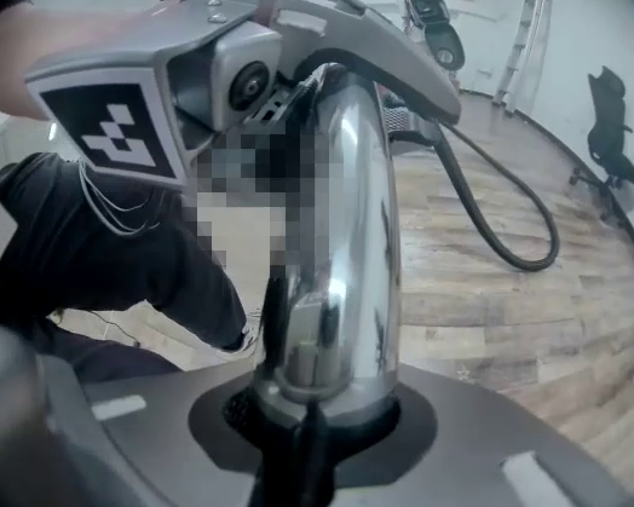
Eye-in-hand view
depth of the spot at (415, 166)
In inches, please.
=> The spot at (415, 166) sits about 35.5 inches away.
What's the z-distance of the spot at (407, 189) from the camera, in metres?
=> Depth: 0.799 metres.
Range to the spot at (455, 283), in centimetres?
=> Close to 50.6 centimetres.
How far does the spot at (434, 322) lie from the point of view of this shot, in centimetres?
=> It's about 45.8 centimetres away.
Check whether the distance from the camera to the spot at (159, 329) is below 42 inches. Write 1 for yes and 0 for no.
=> 1
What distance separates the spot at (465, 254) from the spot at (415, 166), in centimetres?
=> Roughly 60.1 centimetres in a straight line.
